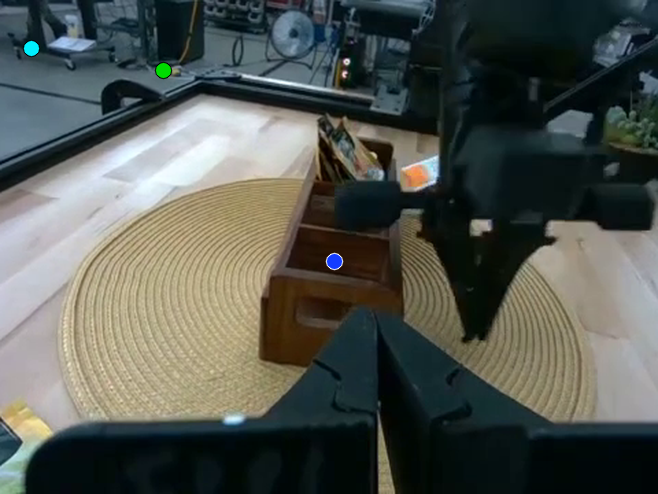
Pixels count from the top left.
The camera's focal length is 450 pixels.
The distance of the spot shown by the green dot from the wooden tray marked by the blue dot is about 3.44 metres.
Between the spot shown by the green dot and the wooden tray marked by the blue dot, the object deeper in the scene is the spot shown by the green dot.
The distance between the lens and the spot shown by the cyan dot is 3.28 metres.
